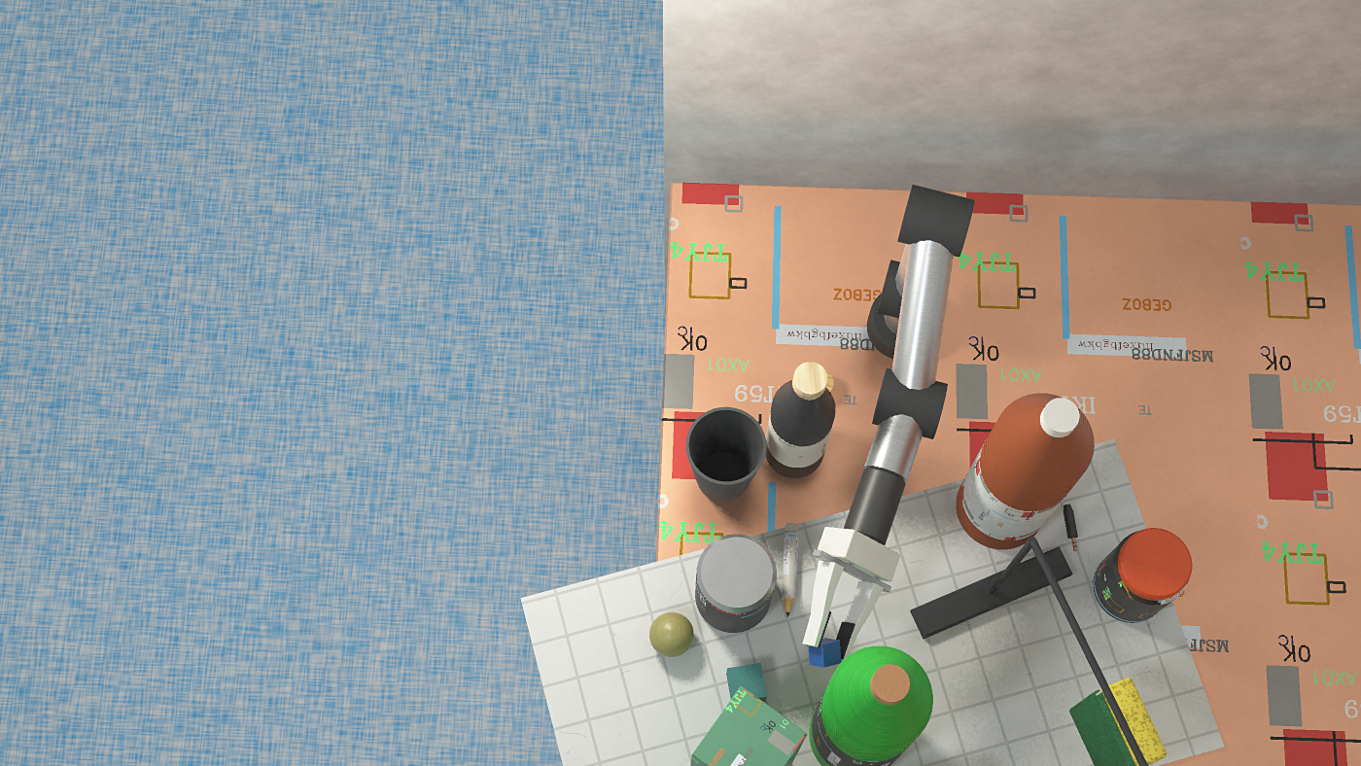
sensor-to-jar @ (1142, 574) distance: 1.8 m
